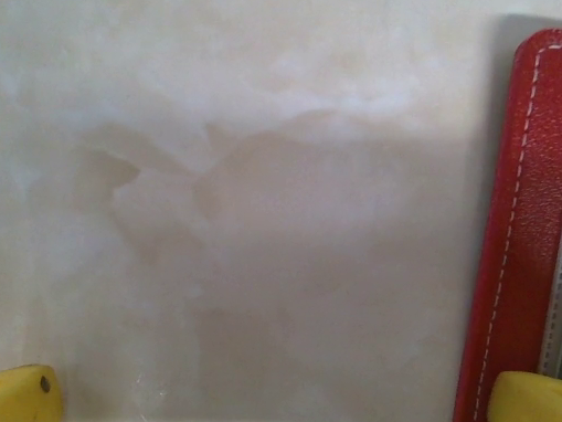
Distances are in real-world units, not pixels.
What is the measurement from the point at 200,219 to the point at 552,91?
2.90 inches

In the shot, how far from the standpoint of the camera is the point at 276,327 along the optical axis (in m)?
0.093

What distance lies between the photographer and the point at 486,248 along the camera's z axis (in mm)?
90

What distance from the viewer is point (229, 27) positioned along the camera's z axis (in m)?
0.088

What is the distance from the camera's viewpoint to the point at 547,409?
77 mm

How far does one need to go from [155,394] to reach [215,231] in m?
0.040

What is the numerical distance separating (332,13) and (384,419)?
3.43 inches

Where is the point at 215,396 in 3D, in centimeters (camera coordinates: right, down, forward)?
(-1.5, 4.1, 9.5)

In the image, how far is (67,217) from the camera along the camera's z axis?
9.1 centimetres

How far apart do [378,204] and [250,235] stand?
2.8cm

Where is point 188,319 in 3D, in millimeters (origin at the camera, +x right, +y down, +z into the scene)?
(-20, 24, 93)

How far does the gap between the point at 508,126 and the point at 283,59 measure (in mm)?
47

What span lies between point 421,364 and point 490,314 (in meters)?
0.018

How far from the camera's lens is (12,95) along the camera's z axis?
8.9 centimetres

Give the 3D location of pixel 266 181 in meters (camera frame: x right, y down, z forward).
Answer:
(-0.003, -0.006, 0.091)

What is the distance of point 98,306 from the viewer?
0.304 ft

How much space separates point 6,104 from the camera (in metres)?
0.089

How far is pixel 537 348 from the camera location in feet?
0.297
